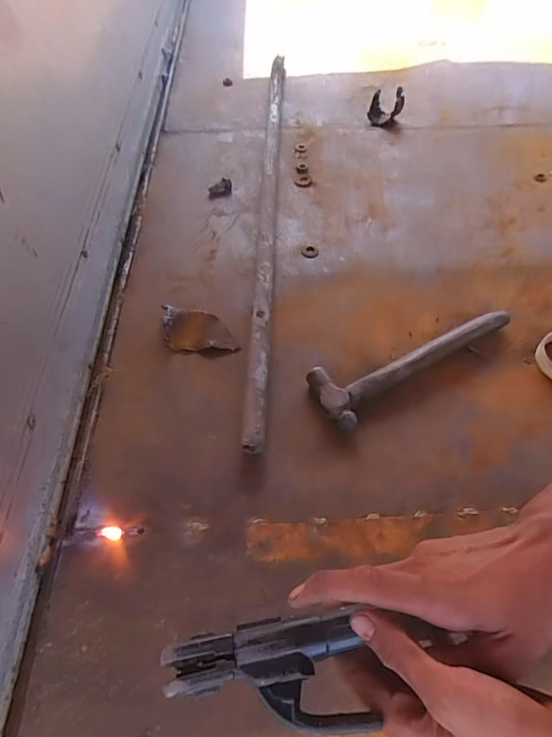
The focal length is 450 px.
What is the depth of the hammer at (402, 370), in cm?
57.9
